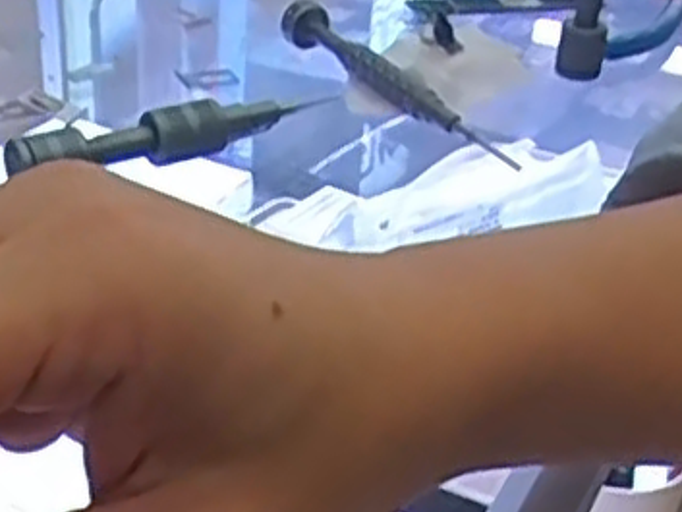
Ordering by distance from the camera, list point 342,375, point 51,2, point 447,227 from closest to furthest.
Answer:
1. point 342,375
2. point 447,227
3. point 51,2

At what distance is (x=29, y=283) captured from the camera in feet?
0.482

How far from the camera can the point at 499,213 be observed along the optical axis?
2.057ft

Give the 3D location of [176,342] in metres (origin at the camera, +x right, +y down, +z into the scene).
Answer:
(-0.022, 0.011, 0.152)

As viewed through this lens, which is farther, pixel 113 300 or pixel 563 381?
pixel 563 381

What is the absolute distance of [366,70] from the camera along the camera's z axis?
0.411 metres

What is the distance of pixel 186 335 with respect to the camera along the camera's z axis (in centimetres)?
15.3

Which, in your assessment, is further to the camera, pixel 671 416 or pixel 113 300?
pixel 671 416

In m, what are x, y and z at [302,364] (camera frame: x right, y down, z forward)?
(-0.006, 0.015, 0.165)

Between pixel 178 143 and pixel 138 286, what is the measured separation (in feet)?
0.661

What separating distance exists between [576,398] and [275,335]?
0.073 metres

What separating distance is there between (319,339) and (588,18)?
11.30 inches

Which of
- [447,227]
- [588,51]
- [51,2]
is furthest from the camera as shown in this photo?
[51,2]

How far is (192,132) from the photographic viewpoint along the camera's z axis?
0.350 metres

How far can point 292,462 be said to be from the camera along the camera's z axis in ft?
0.542

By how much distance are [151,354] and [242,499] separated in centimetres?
2.7

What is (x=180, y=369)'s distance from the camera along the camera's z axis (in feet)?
0.504

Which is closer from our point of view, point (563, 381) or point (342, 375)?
point (342, 375)

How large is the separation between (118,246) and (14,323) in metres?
0.017

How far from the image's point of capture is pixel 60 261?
148mm

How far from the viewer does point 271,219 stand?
821 mm

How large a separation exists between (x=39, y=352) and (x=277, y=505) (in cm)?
4.2

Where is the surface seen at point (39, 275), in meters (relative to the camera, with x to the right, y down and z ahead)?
(-0.039, 0.002, 0.147)
